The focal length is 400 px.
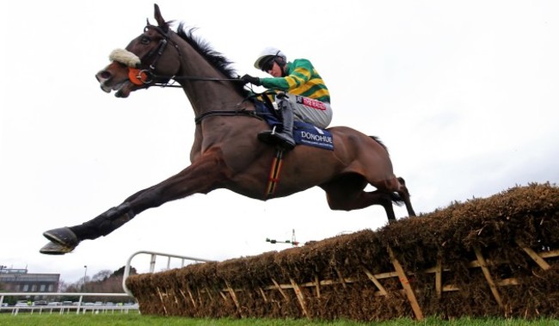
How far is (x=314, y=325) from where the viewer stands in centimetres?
428

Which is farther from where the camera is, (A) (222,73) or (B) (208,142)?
(A) (222,73)

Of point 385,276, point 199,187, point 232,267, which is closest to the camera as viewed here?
point 199,187

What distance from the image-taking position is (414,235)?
364cm

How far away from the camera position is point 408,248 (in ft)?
12.2

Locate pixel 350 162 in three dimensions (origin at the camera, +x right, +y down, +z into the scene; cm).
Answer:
(78, -1, 446)

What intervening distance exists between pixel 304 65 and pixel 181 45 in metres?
1.26

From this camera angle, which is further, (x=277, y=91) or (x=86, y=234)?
(x=277, y=91)

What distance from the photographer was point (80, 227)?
2.71m

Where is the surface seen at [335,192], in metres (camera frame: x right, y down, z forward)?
(0.69, 0.36, 4.97)

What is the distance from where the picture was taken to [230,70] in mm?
4242

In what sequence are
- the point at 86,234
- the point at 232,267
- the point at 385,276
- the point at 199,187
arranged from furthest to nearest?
the point at 232,267 → the point at 385,276 → the point at 199,187 → the point at 86,234

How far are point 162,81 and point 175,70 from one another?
0.57 feet

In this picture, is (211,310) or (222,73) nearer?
(222,73)

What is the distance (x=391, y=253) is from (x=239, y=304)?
3406 millimetres

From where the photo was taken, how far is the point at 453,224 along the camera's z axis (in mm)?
3314

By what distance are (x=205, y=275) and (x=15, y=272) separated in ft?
206

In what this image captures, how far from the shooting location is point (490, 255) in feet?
10.4

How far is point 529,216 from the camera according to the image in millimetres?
2885

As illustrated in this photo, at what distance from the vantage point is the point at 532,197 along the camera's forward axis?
9.53 feet

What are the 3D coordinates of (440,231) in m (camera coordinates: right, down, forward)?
(1.36, 0.58, 3.40)

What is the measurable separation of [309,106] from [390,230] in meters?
1.52

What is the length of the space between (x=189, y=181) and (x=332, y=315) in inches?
97.6
